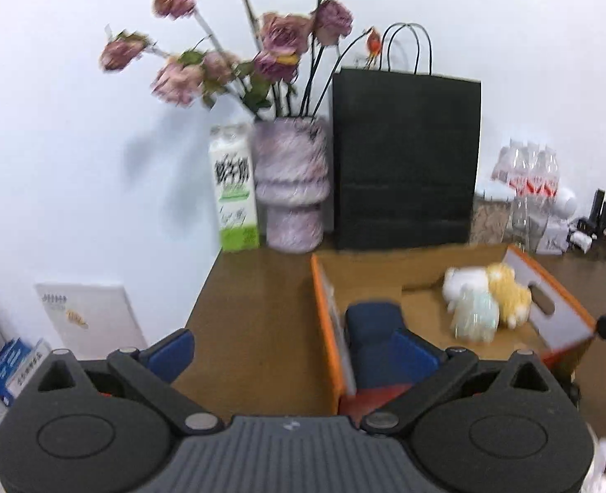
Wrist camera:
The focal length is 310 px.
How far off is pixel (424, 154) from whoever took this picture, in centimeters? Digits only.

48.9

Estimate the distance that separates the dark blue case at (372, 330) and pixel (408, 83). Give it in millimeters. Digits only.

393

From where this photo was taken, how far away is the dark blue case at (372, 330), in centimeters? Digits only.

32.9

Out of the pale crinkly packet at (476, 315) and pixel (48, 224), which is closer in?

pale crinkly packet at (476, 315)

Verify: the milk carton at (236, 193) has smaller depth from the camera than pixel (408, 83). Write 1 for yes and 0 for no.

0

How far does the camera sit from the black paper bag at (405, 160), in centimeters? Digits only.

49.6

